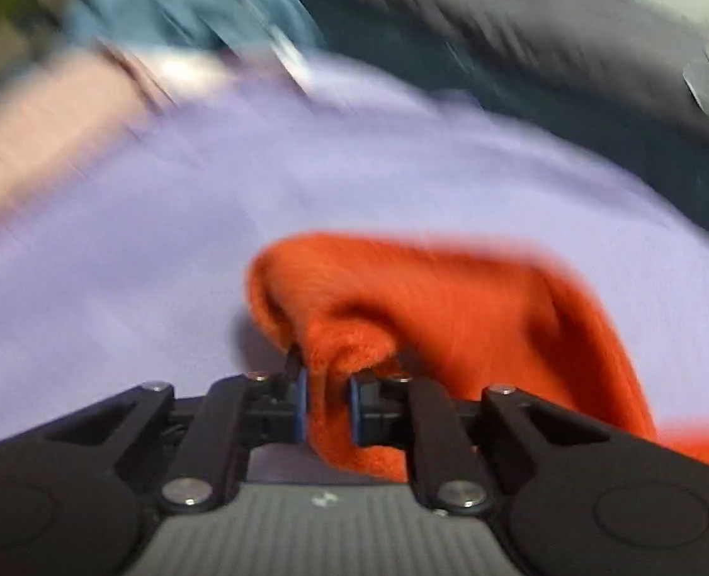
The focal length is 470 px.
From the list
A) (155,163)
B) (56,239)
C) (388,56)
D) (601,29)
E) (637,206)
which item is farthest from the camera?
(388,56)

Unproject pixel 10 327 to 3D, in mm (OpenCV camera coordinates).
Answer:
(-150, 21, 168)

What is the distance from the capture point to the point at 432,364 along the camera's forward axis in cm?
14.6

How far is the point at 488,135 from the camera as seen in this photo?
0.304 m

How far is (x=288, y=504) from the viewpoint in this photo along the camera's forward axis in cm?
6.3

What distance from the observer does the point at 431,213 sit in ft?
0.829

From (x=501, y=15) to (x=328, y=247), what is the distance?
2.235ft

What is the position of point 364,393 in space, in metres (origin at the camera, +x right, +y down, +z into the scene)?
(0.002, 0.024, 0.106)

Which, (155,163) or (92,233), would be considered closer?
(92,233)

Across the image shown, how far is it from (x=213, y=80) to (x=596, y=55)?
1.852 ft

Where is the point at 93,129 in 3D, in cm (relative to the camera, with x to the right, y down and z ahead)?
(-14.8, -8.9, 22.9)

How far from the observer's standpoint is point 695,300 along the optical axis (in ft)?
0.808

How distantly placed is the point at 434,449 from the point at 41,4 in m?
0.363

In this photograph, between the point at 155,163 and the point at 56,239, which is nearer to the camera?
the point at 56,239

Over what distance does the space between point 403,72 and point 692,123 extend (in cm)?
52.6

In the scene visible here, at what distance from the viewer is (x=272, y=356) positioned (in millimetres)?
189

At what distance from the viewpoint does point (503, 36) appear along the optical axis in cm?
64.4

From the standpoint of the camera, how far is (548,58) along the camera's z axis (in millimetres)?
612

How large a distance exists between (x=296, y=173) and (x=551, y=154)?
0.596 feet

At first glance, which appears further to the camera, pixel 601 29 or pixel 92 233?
pixel 601 29

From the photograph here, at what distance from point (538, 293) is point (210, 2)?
0.331m

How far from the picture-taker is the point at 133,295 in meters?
0.194

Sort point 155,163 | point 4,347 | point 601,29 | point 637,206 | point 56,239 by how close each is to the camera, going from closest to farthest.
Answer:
point 4,347 < point 56,239 < point 155,163 < point 637,206 < point 601,29
